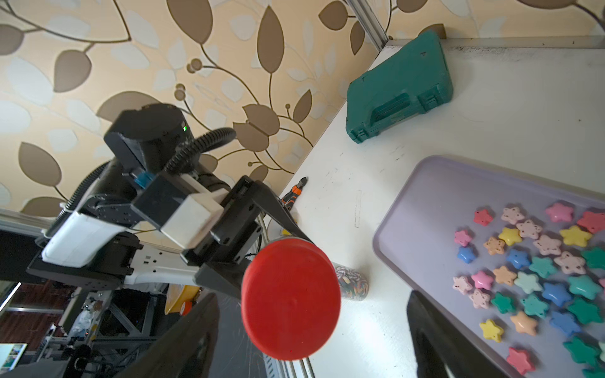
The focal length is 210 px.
Which sideways direction should the gripper take to line up with the lilac plastic tray at <448, 188>?
a: right b: left

a: right

Would a 48 centimetres advance of the gripper leave its fingertips short of the spot where they're even with the lilac plastic tray at <448, 188>?
a: No b: Yes

a: No

Which way across the photo must the lilac plastic tray at <448, 188> be dragged so that it reaches the red lid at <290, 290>? Select right or left.
a: left b: right

a: left

To put the lilac plastic tray at <448, 188> at the red lid, which way in the frame must it move? Select up or down.
a: up b: down

b: down

Destination is the lilac plastic tray at <448, 188>. Moving the red lid there: closer to the camera or farther from the camera?
a: closer b: farther

b: farther

